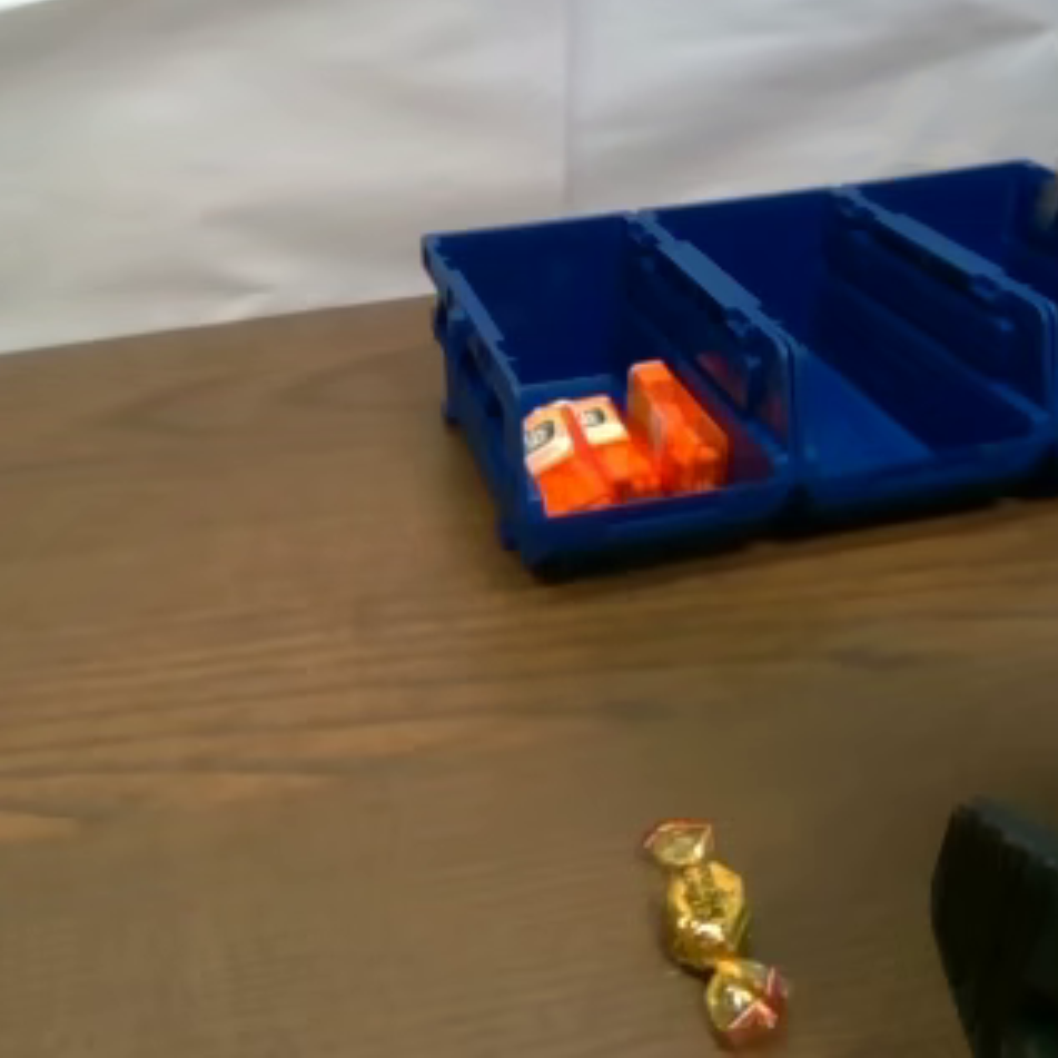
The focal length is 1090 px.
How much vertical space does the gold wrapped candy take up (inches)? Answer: 0.6
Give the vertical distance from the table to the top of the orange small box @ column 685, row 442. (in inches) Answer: 1.6
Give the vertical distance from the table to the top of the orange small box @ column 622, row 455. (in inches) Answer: 1.5
